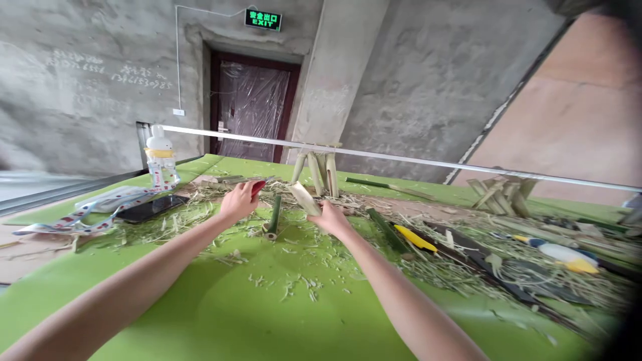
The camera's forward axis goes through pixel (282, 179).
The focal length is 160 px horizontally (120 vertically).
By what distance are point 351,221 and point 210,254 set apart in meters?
0.416

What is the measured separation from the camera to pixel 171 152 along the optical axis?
54.3cm

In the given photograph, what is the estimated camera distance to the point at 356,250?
0.282 m

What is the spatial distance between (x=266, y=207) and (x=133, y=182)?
0.554m

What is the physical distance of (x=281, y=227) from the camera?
0.414 m

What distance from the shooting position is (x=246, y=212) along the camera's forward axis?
0.339m

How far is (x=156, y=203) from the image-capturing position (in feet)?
1.949

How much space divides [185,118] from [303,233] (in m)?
2.102

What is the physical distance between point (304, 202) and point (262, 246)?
0.546 feet

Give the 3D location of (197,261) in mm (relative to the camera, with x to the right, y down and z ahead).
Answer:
(-147, 188, 276)

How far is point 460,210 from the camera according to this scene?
2.655 ft

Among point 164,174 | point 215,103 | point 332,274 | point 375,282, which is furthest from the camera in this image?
point 215,103

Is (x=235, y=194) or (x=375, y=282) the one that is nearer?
(x=375, y=282)

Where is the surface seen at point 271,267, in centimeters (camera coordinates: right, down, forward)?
(-2.0, 20.9, 28.5)

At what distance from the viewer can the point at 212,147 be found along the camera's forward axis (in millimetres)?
2195

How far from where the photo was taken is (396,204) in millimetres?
756

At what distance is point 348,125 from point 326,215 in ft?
6.649

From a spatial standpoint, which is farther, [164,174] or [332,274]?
[164,174]

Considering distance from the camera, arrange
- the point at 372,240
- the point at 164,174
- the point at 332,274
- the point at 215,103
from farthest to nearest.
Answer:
the point at 215,103 → the point at 164,174 → the point at 372,240 → the point at 332,274

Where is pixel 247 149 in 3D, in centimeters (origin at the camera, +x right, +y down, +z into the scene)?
(-48.0, -55.3, 216.3)

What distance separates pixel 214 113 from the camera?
6.284 ft

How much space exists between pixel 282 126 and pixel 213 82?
3.132 ft
